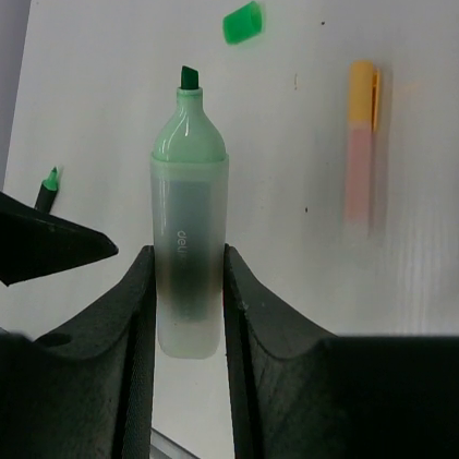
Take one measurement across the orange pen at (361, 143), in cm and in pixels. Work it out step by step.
Real span: about 10.7 cm
Edges: (358, 232), (365, 61)
Apparent span = sqrt((365 - 358)^2 + (232 - 61)^2) = 171 px
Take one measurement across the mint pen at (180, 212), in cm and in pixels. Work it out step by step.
Real span: about 2.3 cm
Edges: (153, 212), (226, 212)
Apparent span = 226 - 153 = 73 px
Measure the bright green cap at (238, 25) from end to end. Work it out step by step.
Real span: about 3.4 cm
Edges: (223, 33), (260, 15)
Apparent span = sqrt((260 - 223)^2 + (33 - 15)^2) = 41 px
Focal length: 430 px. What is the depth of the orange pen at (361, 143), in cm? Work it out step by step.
Depth = focal length * real span / apparent span = 430 * 10.7 / 171 = 26.9 cm
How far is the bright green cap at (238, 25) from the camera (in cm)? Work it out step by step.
Depth = focal length * real span / apparent span = 430 * 3.4 / 41 = 35.7 cm
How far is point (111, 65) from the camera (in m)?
0.50
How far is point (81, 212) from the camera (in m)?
0.50
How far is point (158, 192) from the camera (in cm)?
12.7
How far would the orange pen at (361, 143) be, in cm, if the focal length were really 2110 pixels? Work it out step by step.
Depth = focal length * real span / apparent span = 2110 * 10.7 / 171 = 132.0 cm
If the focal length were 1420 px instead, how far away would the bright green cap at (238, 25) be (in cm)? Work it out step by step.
Depth = focal length * real span / apparent span = 1420 * 3.4 / 41 = 117.8 cm
